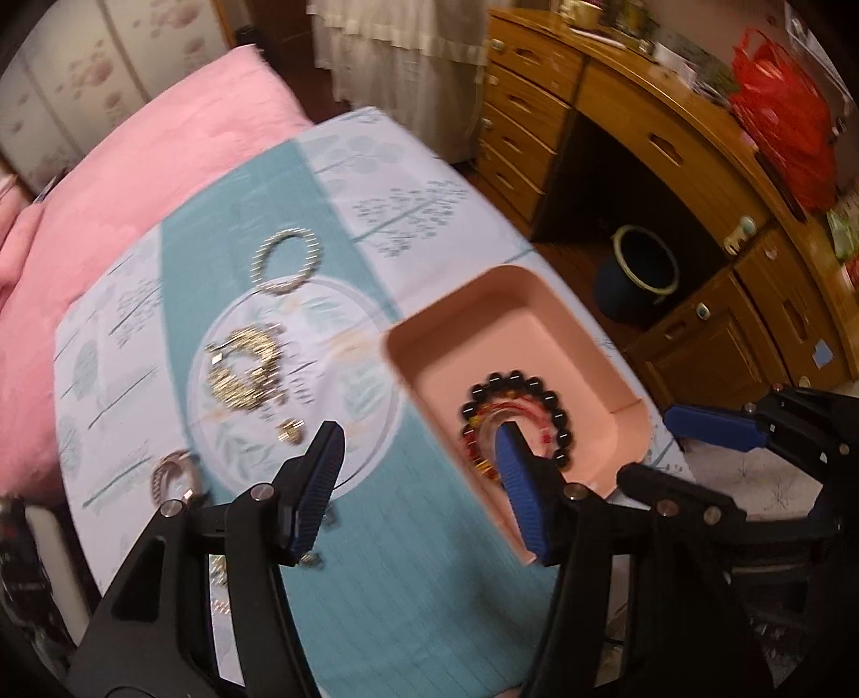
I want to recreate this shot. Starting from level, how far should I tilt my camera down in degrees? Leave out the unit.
70
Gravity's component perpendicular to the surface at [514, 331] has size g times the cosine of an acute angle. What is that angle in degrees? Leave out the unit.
2
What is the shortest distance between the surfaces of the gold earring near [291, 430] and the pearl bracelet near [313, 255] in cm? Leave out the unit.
11.9
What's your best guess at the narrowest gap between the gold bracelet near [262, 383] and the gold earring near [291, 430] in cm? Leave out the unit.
1.9
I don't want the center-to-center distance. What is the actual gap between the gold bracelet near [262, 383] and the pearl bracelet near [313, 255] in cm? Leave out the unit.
3.8
